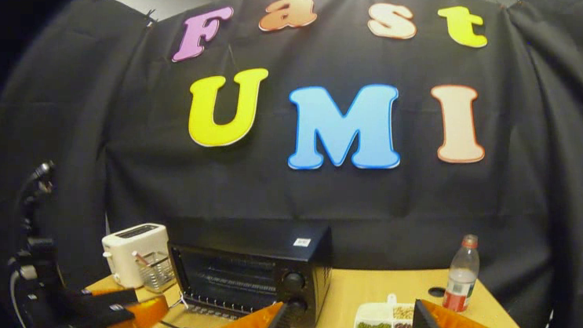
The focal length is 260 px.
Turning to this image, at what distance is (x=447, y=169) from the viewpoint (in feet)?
2.191

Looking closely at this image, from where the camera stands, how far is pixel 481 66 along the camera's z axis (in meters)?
0.695

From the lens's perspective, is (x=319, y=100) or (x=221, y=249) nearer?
(x=221, y=249)

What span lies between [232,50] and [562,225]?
1.441 m

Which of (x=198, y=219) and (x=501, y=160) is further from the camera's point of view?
(x=198, y=219)

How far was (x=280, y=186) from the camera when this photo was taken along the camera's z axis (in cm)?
78.7

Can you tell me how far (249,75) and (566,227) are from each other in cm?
127.9

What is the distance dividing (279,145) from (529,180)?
2.891 feet

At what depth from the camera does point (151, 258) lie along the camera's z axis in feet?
1.927

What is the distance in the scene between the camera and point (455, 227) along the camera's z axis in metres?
0.627

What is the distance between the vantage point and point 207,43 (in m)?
0.961

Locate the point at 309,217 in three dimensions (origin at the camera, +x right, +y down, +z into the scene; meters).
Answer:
(0.052, 0.183, 0.746)

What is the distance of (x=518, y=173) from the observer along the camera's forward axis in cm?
60.4

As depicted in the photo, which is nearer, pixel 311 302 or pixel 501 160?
pixel 311 302

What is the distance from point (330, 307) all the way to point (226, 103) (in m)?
0.799

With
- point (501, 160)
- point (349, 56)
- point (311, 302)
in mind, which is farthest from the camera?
point (349, 56)

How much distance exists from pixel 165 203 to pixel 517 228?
1297 mm

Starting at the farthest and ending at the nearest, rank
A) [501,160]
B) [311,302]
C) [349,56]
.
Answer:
[349,56] → [501,160] → [311,302]

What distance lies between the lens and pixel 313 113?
795 millimetres

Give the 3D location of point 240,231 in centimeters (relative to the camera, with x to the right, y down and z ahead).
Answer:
(-12.4, 17.2, 56.6)

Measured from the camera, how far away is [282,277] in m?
0.400

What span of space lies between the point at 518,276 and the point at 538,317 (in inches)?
10.46

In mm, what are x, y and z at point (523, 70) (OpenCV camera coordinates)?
(898, -514, 648)
